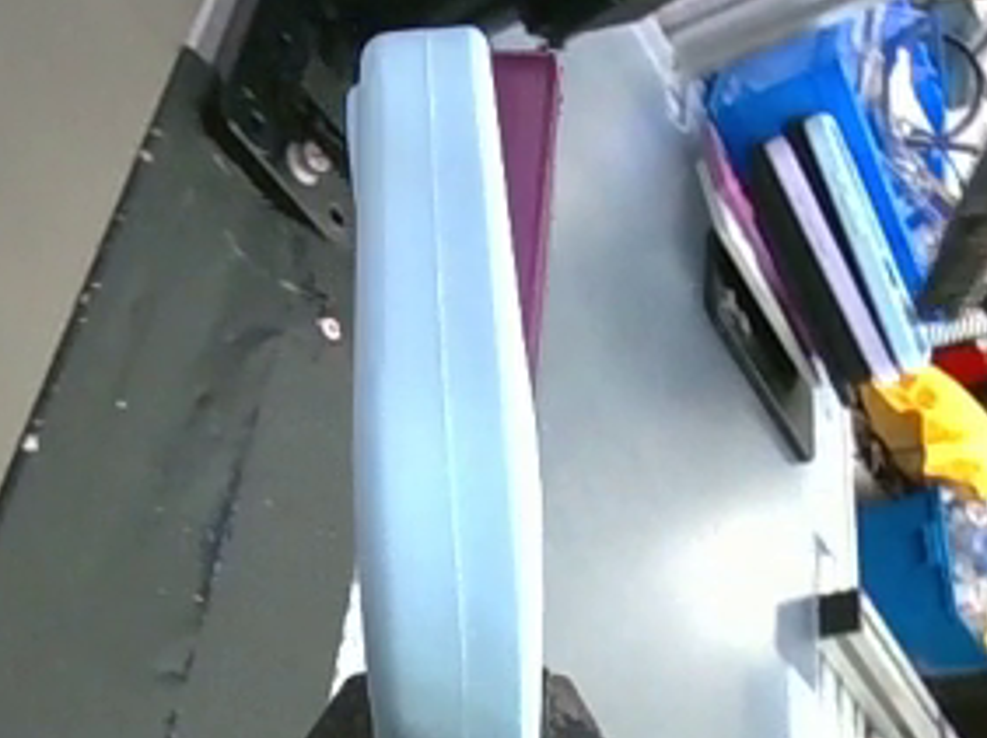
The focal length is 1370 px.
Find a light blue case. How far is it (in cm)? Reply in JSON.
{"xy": [442, 372], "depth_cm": 9.3}
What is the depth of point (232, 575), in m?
0.358
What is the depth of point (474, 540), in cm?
8.9
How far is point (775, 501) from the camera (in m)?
0.774
